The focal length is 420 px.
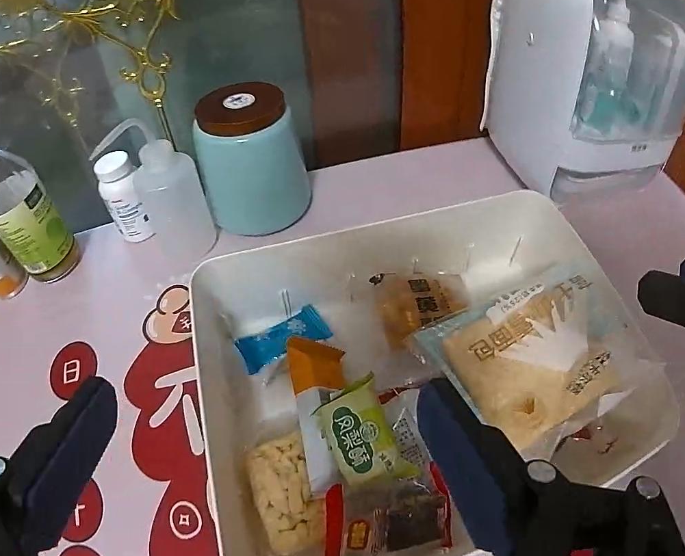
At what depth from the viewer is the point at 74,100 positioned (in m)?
0.369

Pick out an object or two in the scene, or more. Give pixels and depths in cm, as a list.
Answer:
- large bread packet [525,366]: 24.9 cm
- teal canister [252,163]: 36.6 cm
- green packet [365,435]: 24.7 cm
- white bin [412,223]: 33.6 cm
- squeeze bottle [172,192]: 35.4 cm

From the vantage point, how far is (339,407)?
0.259 meters

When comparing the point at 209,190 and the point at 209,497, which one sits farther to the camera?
the point at 209,190

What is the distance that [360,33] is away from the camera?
1.422 ft

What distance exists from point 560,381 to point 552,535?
20.6 centimetres

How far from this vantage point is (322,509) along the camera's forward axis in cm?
24.0

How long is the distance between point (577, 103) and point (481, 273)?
197 millimetres

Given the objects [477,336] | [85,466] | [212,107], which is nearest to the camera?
[85,466]

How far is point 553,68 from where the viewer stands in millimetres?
338

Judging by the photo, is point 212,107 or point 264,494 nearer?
point 264,494

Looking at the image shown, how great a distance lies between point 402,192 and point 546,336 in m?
0.269

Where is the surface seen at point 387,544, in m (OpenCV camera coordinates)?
(0.036, 0.165, 0.226)

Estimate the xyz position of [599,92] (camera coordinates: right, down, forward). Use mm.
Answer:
(288, -191, 361)

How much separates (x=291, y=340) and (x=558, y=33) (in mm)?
370

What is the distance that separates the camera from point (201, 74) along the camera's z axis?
40.2 centimetres

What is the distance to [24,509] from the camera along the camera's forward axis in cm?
5.2

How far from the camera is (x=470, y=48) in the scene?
0.464 metres
